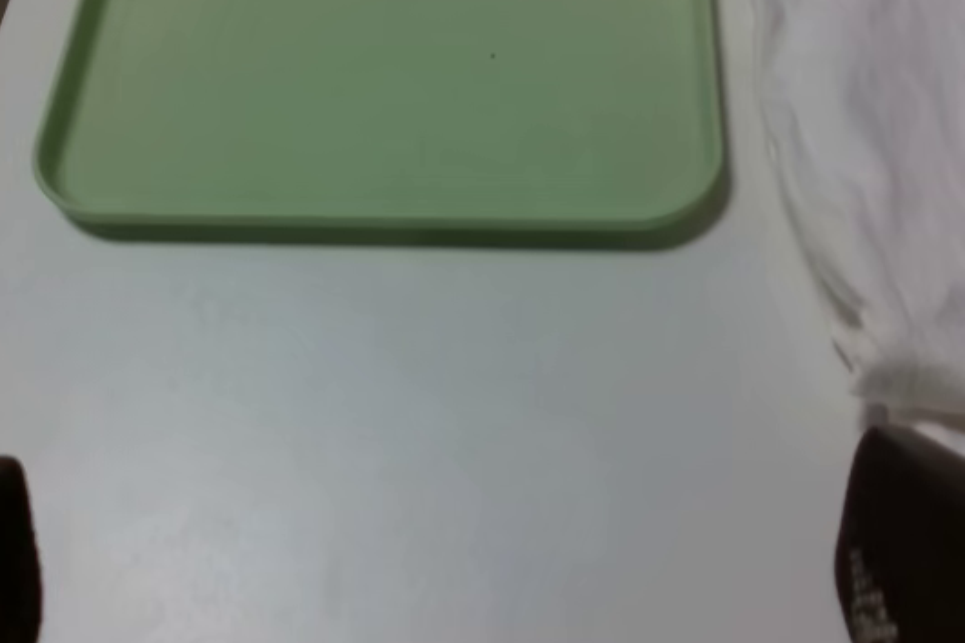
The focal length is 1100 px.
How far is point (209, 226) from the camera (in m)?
0.41
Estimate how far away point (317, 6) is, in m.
0.45
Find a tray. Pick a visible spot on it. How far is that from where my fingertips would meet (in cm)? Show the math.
Where the fingertips would meet: at (427, 526), depth ≈ 12.4 cm
Tray: at (384, 15), depth ≈ 44.5 cm
Ahead = object depth − fingertip depth = 44.5 − 12.4 = 32.1 cm
Right of the fingertips ≈ -0.9 cm
Down from the fingertips ≈ -12.8 cm
Straight-line distance = √(ahead² + right² + down²) = √(32.1² + (-0.9)² + (-12.8)²) = 34.6 cm
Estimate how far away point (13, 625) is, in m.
0.12
